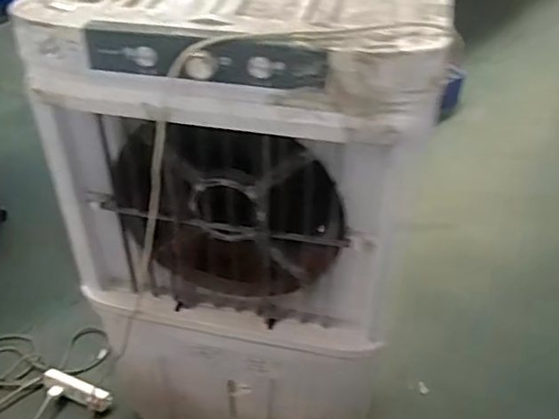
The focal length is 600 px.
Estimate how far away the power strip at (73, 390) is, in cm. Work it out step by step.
Edges: (42, 377), (112, 405)
True size ≈ 22.3 cm
Size in the image = √((112 − 42)² + (405 − 377)²) = 75 px
Depth = focal length × true size ÷ size in the image = 600 × 22.3 ÷ 75 = 178.4 cm
